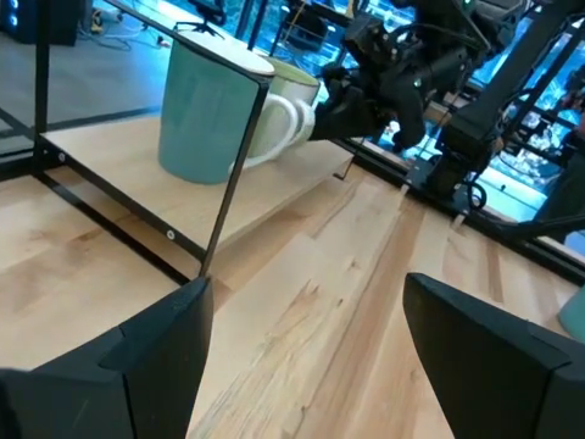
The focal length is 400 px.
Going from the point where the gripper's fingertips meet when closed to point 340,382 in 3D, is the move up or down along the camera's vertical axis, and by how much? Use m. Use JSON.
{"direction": "down", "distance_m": 0.107}

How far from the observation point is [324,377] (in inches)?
12.10

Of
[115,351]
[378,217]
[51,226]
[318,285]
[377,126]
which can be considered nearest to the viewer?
[115,351]

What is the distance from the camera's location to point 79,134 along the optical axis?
0.366 metres

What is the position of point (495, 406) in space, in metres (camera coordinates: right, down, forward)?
(0.036, 0.033, 0.072)

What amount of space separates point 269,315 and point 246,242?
9.9 cm

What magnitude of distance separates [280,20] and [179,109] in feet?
13.264

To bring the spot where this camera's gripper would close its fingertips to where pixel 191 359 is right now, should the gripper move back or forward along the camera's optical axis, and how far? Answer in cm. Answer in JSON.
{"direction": "back", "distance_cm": 2.4}

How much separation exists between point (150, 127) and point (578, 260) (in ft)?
2.513

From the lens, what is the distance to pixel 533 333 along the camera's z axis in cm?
7.1

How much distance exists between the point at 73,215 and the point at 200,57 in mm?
176

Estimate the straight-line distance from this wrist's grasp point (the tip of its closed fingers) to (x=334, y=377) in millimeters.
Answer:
229

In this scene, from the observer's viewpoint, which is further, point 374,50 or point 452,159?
point 452,159

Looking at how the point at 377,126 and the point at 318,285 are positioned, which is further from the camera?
the point at 377,126

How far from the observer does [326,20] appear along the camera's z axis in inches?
145.68

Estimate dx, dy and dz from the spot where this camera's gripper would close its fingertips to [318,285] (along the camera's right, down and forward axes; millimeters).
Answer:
(22, 47, 291)

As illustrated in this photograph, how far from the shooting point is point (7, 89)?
2051 millimetres

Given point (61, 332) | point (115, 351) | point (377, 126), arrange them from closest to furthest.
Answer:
point (115, 351)
point (61, 332)
point (377, 126)

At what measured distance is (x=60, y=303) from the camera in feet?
0.862

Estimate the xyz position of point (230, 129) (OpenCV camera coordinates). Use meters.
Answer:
(-0.055, -0.079, 0.345)

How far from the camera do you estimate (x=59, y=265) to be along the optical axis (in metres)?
0.288

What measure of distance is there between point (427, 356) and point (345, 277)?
1.114 ft

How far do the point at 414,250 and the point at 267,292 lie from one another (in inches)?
10.78

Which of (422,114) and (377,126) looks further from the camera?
(377,126)

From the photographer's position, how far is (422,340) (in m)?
0.097

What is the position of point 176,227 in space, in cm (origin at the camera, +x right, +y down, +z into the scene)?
(-9.3, 0.6, 31.1)

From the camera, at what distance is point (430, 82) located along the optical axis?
1.503ft
